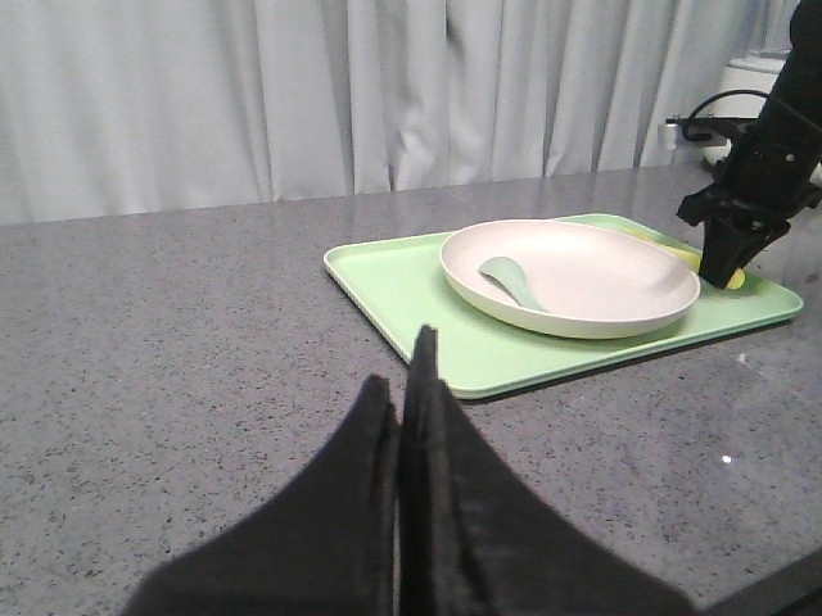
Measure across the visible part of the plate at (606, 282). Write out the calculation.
Real span: about 21.1 cm
Edge pixels: (440, 258), (695, 300)
Apparent span = sqrt((695 - 440)^2 + (300 - 258)^2) = 258 px
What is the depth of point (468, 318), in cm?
51.6
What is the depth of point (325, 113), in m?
0.773
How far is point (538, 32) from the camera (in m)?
0.865
